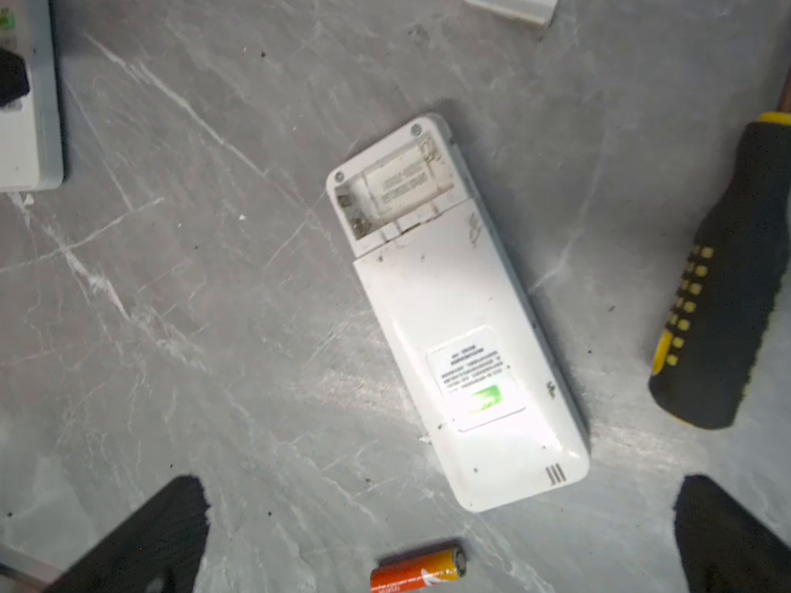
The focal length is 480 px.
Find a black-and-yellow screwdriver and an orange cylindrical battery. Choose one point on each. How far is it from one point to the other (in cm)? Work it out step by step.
Black-and-yellow screwdriver: at (738, 261), depth ≈ 14.7 cm
Orange cylindrical battery: at (399, 577), depth ≈ 20.4 cm
Offset in the image plane ≈ 16.8 cm
Depth offset = 20.4 − 14.7 = 5.7 cm
Straight-line distance = √(offset in the image plane² + depth offset²) = √(16.8² + 5.7²) = 17.7 cm
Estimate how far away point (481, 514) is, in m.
0.201
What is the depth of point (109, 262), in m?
0.248
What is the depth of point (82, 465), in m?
0.265
